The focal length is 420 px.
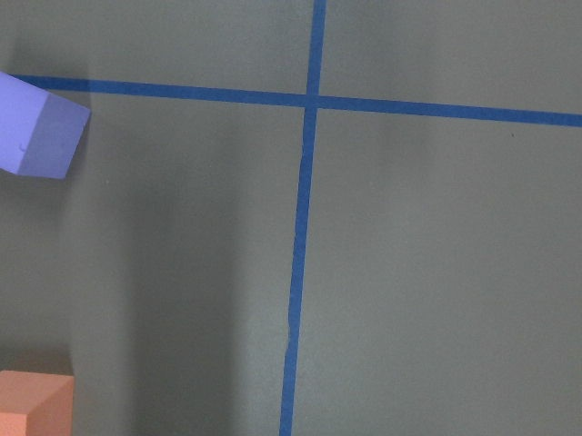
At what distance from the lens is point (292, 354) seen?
344 mm

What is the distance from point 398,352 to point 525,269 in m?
0.123

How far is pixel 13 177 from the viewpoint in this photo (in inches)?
13.36

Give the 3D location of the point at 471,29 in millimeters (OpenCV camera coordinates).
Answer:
(142, -147, 329)

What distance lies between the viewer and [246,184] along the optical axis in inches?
13.29

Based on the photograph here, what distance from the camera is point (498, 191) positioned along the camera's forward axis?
1.102ft

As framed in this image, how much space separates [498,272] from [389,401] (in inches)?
5.44

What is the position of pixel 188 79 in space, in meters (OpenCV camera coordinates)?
(-0.082, -0.109, 0.334)

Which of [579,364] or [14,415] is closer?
[14,415]

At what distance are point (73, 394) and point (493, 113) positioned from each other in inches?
16.21

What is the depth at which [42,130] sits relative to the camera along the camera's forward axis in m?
0.291

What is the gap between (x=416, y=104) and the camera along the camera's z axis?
333 mm

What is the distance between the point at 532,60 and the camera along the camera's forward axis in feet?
1.083

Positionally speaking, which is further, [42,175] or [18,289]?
[18,289]

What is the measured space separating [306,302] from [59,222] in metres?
0.211

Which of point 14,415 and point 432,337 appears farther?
point 432,337

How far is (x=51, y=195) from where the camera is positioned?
340 millimetres

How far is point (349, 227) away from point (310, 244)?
3.4 cm

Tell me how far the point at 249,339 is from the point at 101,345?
0.401ft

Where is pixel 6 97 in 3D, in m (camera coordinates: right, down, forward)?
(-0.189, -0.079, 0.277)

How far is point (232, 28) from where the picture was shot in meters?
0.331
